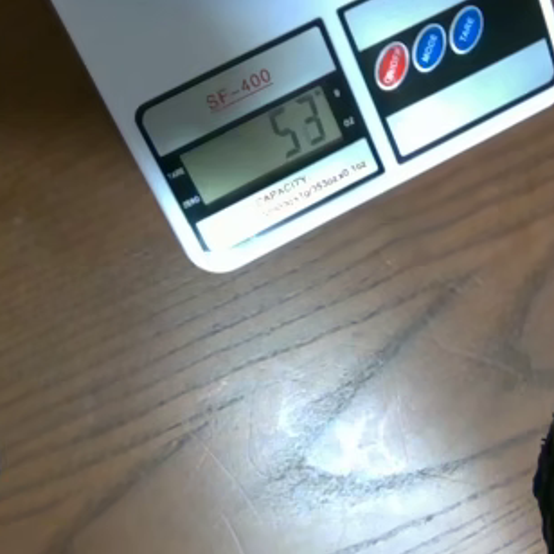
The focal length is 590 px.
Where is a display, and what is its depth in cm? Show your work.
Position in the image: (294, 130)
Edges: (194, 182), (331, 110)
Apparent size = √((331 − 194)² + (182 − 110)²) = 155 px
Actual size ≈ 5.1 cm
Distance = focal length × actual size ÷ apparent size = 590 × 5.1 ÷ 155 = 19.4 cm
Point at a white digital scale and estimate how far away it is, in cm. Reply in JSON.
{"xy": [313, 53], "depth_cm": 18.8}
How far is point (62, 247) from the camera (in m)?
0.204
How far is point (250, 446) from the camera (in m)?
0.222
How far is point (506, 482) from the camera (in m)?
0.240
